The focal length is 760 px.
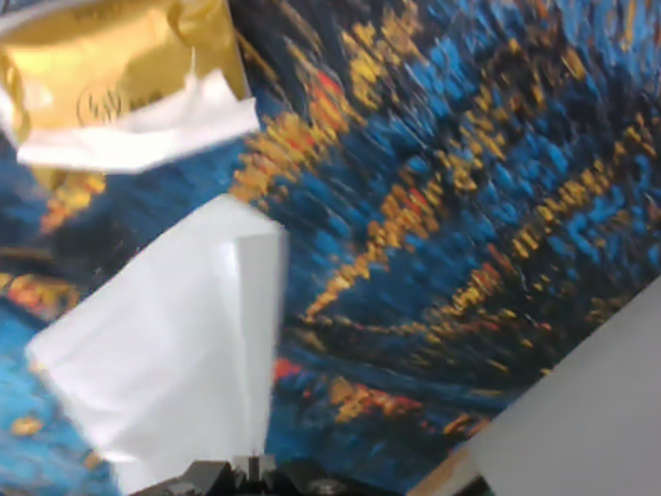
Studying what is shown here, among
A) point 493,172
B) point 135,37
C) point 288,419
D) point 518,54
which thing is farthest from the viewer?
point 288,419

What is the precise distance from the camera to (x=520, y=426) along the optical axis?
935 millimetres

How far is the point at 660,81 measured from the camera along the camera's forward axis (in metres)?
0.651

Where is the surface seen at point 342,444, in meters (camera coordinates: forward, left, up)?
(0.827, -0.013, -0.214)

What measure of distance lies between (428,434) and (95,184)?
54.2 cm

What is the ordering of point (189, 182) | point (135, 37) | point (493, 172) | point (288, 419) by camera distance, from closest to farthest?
1. point (135, 37)
2. point (189, 182)
3. point (493, 172)
4. point (288, 419)

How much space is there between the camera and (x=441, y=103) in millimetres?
569

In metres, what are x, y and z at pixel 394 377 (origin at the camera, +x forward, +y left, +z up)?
(0.782, -0.065, -0.132)

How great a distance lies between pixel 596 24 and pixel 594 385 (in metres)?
0.453

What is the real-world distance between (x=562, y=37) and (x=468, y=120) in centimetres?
8.7

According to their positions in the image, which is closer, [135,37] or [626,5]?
[135,37]

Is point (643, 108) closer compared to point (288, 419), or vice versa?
point (643, 108)

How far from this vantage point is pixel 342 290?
0.663m

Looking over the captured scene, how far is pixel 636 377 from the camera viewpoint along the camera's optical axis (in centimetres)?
87.7

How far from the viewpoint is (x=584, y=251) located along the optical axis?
0.768 metres

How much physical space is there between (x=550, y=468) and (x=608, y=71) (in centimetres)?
49.9

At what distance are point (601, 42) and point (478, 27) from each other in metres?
0.116

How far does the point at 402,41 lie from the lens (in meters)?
0.519

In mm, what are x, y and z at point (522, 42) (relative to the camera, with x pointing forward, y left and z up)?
(565, -137, 148)

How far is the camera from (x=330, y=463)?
844mm

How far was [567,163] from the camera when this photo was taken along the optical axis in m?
0.672

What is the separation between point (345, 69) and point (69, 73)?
0.199 m

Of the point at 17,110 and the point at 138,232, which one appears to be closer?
the point at 17,110
